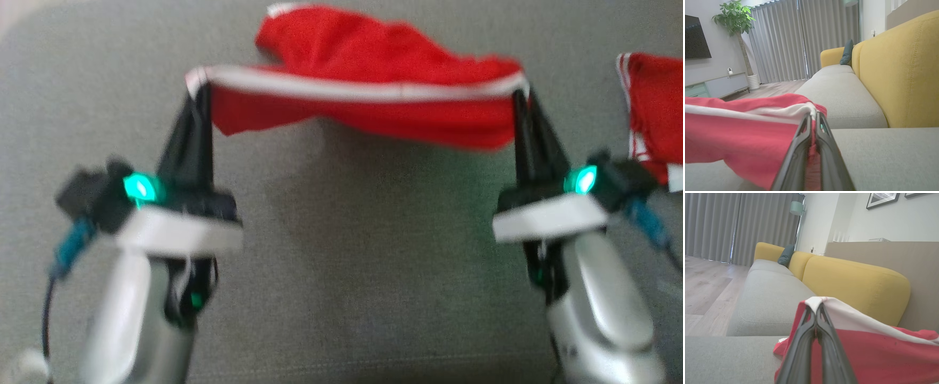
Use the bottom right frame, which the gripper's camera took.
As far as I can tell, the yellow backrest at <857, 283> is 0.7 meters from the camera.
Measured from the camera, the spot at pixel <865, 262> is 1.1 meters away.
The distance of the yellow backrest at <857, 283> from the spot at pixel <865, 262> is about 0.5 meters.
In the real scene, the spot at pixel <817, 214> and the spot at pixel <685, 246> are separated by 3.0 meters, point to point.
